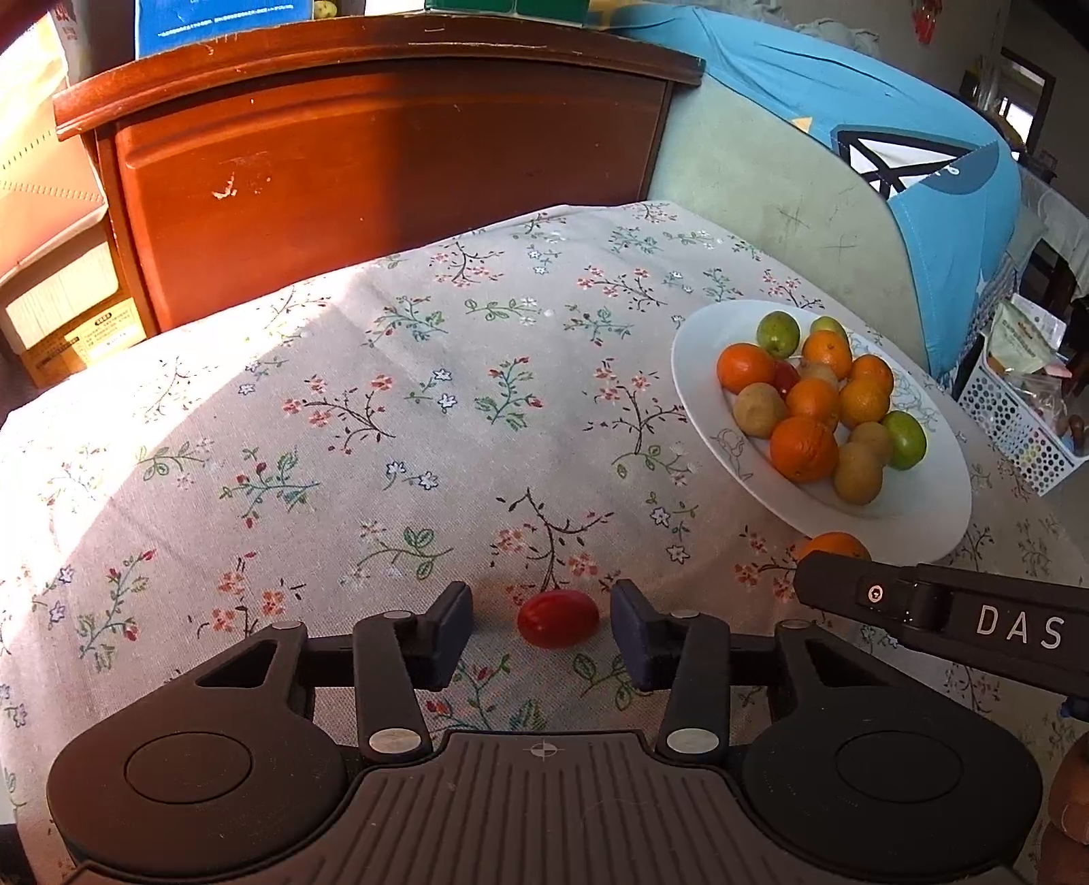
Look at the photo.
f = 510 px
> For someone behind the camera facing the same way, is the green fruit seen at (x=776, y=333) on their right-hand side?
yes
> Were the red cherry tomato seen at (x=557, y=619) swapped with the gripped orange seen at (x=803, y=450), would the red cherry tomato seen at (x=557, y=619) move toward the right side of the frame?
yes
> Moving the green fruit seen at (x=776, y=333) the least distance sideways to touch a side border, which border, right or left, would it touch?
right
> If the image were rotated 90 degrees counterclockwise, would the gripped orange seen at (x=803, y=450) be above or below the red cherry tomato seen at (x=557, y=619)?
above
